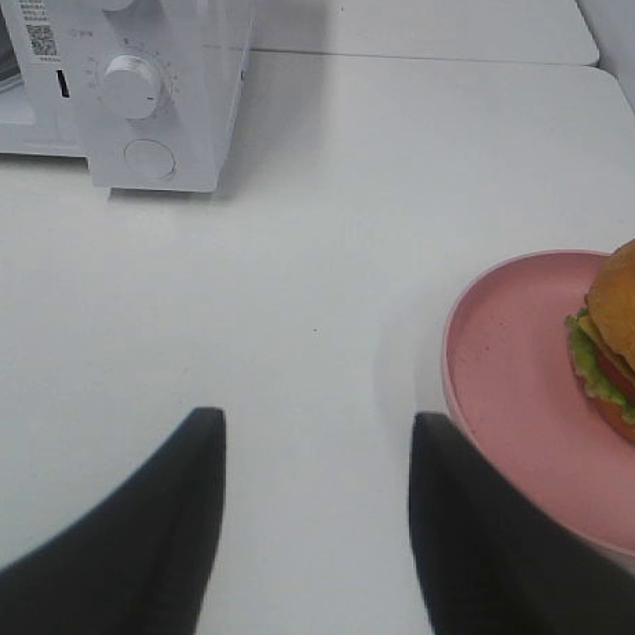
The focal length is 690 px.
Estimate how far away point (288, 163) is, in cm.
54.8
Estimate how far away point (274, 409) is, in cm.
38.9
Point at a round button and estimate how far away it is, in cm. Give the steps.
Position in the image: (148, 156)
Edges: (124, 152), (173, 164)
Span in the image = √((173 - 124)² + (164 - 152)²) = 50 px
Physical span ≈ 3.3 cm
Distance = focal length · physical span / span in the image = 690 · 3.3 / 50 = 45.5 cm
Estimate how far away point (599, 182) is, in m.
0.533
